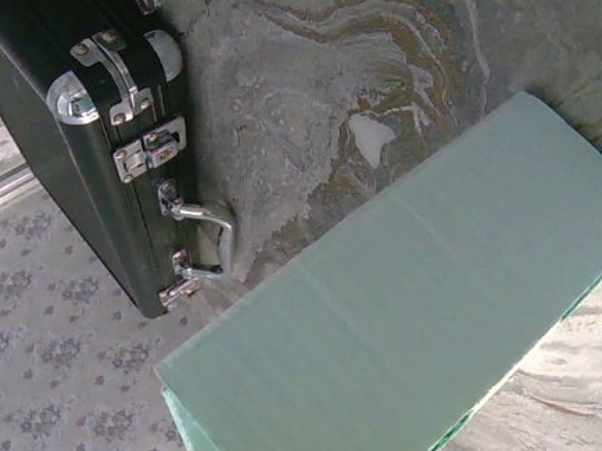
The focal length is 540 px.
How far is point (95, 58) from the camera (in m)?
0.227
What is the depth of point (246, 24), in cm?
19.9
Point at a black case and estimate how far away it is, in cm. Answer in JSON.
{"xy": [72, 50], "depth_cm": 22.7}
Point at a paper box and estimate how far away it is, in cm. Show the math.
Pixel: (332, 380)
Opposite edges: (304, 251), (469, 416)
Size in the image = √((469 − 304)² + (416 − 251)²) = 233 px
Real size ≈ 4.1 cm
Distance from the camera = focal length × real size ÷ size in the image = 540 × 4.1 ÷ 233 = 9.5 cm
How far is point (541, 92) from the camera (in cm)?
12.0
